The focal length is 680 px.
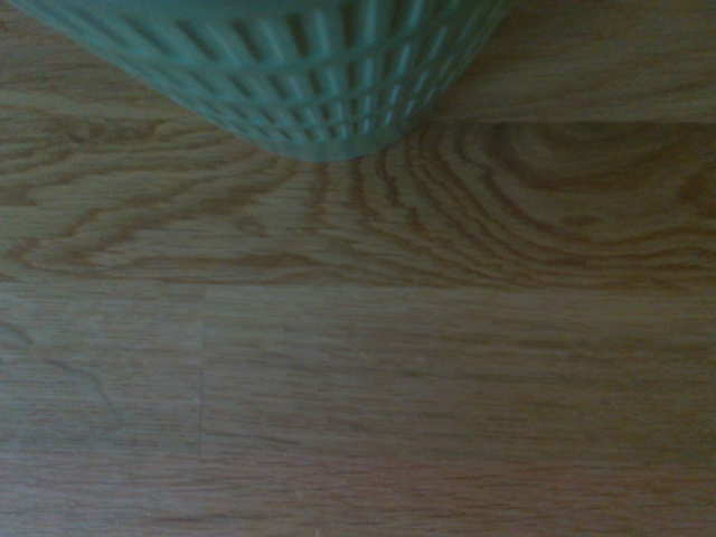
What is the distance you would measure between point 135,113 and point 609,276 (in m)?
0.153

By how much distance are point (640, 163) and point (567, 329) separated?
0.055m

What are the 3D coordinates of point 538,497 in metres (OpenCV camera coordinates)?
(0.054, 0.070, 0.204)

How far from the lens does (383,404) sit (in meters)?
0.206

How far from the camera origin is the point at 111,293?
0.209 m

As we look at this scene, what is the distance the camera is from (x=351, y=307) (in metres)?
0.207

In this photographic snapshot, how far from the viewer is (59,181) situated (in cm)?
21.0

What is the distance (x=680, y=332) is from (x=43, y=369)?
0.632 feet

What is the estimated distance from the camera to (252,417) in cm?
20.7

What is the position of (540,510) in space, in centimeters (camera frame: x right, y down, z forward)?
(5.4, 7.4, 20.4)

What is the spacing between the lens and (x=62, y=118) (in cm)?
21.1

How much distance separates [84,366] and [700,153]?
0.197 meters

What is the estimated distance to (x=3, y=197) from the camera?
0.691ft

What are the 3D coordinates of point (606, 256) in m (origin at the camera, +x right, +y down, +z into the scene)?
(0.075, -0.002, 0.206)

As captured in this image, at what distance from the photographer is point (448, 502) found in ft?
0.672

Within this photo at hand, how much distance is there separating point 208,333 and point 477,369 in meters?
0.082

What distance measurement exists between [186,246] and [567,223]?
4.59 inches

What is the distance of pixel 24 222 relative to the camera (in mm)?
210
